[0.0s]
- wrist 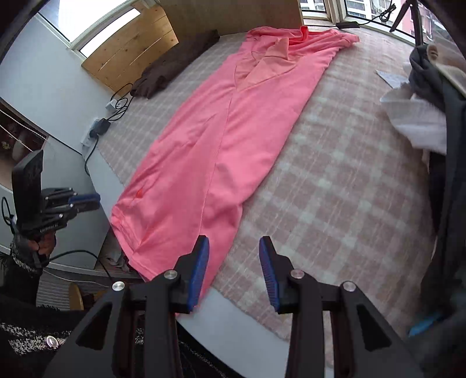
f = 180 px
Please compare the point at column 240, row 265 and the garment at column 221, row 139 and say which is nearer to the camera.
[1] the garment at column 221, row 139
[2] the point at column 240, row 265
[2] the point at column 240, row 265
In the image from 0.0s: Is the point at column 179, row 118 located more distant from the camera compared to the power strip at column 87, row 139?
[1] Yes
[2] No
[2] No
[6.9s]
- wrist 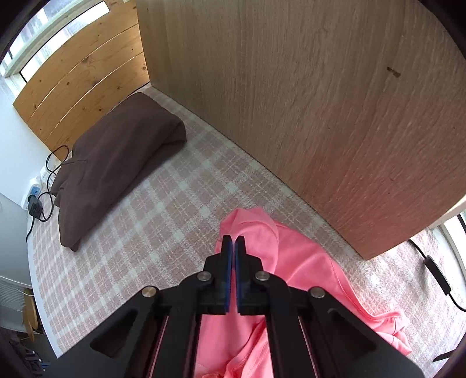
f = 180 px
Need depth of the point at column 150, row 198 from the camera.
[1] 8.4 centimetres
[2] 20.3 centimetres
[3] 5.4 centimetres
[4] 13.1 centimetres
[2] 20.3 centimetres
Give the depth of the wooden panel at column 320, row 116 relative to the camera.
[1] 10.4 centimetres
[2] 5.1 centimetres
[1] 10.4 centimetres
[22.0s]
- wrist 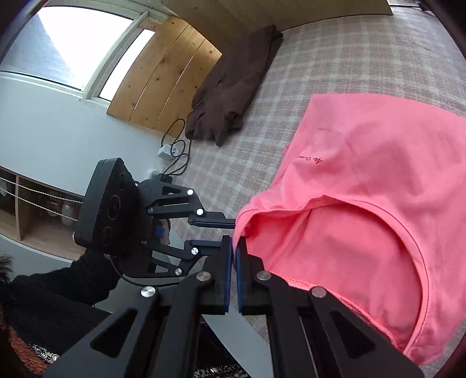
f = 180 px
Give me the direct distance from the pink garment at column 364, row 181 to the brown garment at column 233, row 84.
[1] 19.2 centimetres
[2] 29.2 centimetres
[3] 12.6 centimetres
[2] 29.2 centimetres
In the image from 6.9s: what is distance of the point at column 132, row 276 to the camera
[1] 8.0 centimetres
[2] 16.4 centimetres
[2] 16.4 centimetres
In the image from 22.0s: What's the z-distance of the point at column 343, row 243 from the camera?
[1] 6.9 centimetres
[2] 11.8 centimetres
[2] 11.8 centimetres
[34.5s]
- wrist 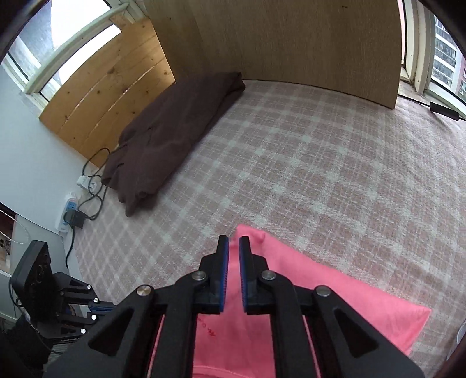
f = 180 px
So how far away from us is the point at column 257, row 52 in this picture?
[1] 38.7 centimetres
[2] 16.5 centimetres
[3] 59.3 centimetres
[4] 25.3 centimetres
[4] 25.3 centimetres
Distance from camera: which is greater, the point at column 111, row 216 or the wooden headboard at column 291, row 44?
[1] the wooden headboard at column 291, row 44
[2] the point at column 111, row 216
[2] the point at column 111, row 216
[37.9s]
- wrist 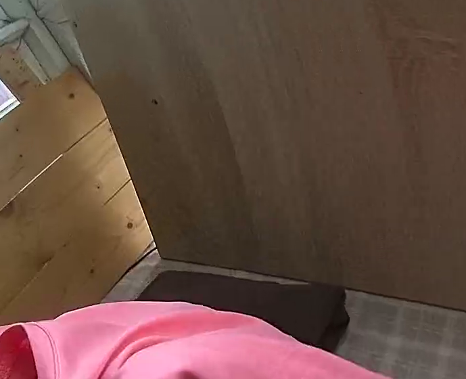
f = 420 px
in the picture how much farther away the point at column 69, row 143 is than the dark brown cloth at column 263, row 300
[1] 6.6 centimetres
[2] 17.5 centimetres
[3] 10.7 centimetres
[2] 17.5 centimetres
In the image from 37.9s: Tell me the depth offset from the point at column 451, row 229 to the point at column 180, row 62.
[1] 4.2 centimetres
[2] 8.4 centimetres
[2] 8.4 centimetres
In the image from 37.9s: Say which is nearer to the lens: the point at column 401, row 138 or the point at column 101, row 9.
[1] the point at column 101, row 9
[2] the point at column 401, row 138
[2] the point at column 401, row 138
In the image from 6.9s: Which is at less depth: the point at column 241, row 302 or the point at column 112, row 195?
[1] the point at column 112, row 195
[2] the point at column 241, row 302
[2] the point at column 241, row 302
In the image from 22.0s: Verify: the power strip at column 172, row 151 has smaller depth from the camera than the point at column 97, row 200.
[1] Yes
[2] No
[2] No
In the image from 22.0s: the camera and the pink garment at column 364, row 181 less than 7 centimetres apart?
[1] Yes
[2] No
[2] No
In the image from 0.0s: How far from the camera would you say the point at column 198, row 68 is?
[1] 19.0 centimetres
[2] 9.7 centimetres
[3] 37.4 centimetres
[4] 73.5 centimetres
[3] 37.4 centimetres
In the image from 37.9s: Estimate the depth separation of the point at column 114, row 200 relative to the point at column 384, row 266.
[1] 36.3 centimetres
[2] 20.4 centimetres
[2] 20.4 centimetres
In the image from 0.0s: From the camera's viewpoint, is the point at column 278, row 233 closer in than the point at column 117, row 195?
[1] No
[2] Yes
[2] Yes
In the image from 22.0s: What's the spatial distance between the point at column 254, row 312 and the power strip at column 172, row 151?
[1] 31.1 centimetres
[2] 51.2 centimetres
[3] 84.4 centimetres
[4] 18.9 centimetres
[2] 51.2 centimetres
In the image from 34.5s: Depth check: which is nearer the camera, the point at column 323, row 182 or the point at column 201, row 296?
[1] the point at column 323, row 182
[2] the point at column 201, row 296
[2] the point at column 201, row 296
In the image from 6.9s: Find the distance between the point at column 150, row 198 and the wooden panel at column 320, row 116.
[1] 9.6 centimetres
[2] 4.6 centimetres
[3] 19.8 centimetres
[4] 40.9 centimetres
[3] 19.8 centimetres
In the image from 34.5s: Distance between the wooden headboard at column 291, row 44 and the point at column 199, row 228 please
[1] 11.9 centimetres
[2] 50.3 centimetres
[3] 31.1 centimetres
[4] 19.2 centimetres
[3] 31.1 centimetres
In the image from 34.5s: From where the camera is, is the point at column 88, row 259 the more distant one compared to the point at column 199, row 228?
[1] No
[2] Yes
[2] Yes
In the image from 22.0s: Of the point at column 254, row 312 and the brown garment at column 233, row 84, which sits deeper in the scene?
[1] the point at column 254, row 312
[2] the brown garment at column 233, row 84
[2] the brown garment at column 233, row 84
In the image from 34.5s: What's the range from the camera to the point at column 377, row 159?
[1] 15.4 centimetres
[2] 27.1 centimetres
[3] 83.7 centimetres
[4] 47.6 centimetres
[1] 15.4 centimetres
